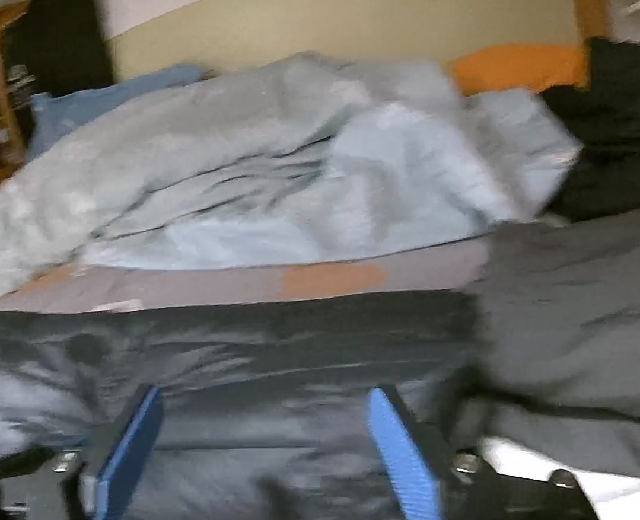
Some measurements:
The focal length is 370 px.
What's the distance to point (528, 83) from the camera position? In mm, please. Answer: approximately 677 millimeters
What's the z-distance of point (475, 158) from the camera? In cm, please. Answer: approximately 47.1 centimeters
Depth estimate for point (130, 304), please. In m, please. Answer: approximately 0.481 meters
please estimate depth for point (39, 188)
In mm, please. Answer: approximately 665 millimeters
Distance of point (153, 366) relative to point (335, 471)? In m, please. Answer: approximately 0.176 meters
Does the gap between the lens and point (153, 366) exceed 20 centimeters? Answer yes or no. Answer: yes
